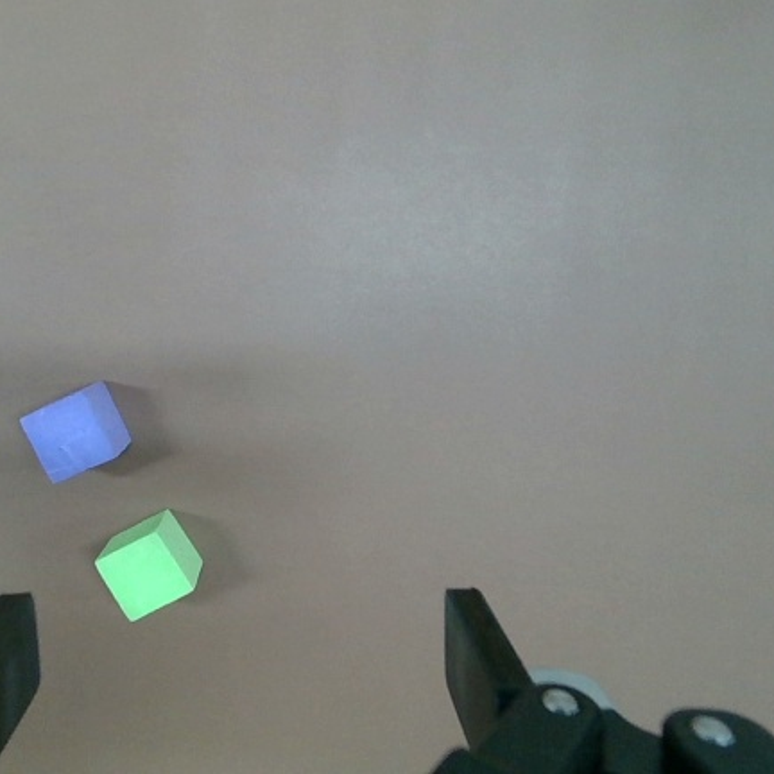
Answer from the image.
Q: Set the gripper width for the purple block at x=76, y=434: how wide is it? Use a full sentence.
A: To grasp the purple block at x=76, y=434, the gripper must open about 7.2 centimetres.
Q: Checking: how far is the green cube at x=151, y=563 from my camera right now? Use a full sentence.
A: The camera sees the green cube at x=151, y=563 at a depth of 56.1 centimetres.
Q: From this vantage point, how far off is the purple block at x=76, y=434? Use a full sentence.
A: The purple block at x=76, y=434 is at a depth of 55.3 centimetres.
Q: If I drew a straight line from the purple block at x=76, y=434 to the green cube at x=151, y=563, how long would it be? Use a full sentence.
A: A string stretched from the purple block at x=76, y=434 to the green cube at x=151, y=563 would measure 12.1 centimetres.
